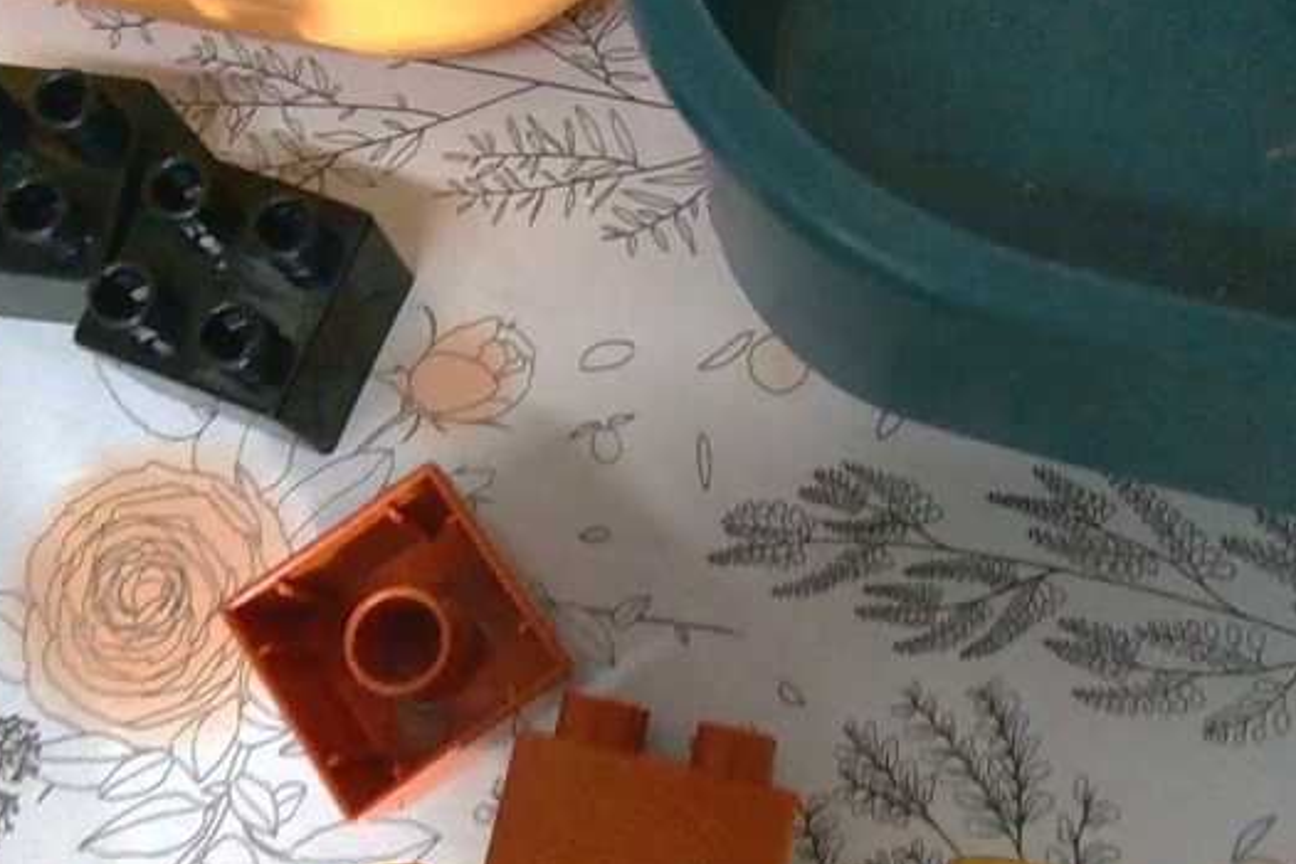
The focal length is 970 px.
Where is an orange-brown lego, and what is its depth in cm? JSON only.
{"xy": [628, 845], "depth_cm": 10.2}
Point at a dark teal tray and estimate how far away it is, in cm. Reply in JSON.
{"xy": [1114, 211], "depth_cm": 14.5}
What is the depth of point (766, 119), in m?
0.079
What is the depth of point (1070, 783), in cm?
13.2
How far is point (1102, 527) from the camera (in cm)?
13.9
